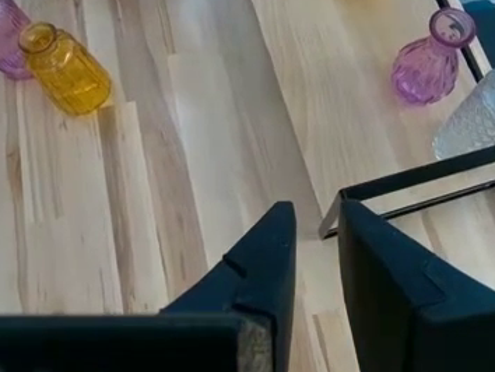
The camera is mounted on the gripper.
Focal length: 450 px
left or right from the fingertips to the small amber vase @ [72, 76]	Left.
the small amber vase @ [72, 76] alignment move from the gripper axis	Left 21.5 cm, then down 4.3 cm.
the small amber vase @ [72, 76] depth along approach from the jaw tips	35.1 cm.
